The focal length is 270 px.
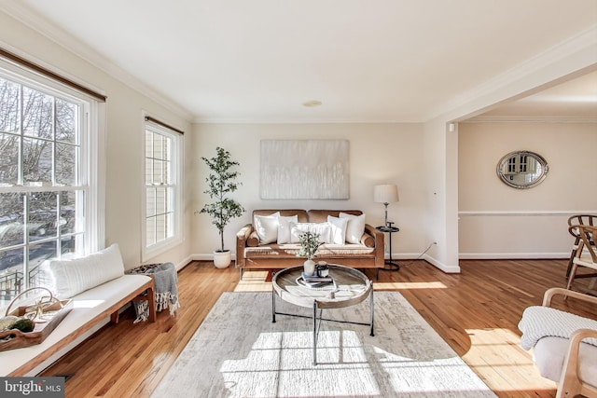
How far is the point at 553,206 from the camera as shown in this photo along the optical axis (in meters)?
4.80

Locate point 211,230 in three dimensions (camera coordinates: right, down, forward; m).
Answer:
(-1.54, 0.56, 4.78)

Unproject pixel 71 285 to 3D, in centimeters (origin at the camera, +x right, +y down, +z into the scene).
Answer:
(-170, 65, 204)

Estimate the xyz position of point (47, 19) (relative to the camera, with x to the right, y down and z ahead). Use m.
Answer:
(-1.78, -1.27, 1.92)

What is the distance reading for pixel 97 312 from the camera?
6.29 ft

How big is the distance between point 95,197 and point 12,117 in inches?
34.3

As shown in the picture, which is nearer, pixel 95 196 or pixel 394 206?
pixel 95 196

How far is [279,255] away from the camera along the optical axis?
380 cm

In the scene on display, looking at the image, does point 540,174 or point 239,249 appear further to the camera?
point 540,174

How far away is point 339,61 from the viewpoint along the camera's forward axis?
8.43 ft

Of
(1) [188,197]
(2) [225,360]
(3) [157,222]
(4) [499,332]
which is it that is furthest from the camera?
(1) [188,197]

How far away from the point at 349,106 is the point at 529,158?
3.42 metres

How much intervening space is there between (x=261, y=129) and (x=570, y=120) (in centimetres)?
538

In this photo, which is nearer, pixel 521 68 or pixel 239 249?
pixel 521 68

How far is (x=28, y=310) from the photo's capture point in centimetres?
176

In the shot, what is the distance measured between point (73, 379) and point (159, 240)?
6.94 feet

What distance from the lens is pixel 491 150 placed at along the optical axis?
4.75 m

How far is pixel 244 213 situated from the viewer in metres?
4.78

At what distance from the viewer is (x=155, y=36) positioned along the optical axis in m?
2.16

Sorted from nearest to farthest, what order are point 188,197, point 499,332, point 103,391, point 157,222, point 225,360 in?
point 103,391, point 225,360, point 499,332, point 157,222, point 188,197

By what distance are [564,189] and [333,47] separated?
5184 mm

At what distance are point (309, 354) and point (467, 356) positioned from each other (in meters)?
1.22

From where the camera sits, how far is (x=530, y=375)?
6.22 feet
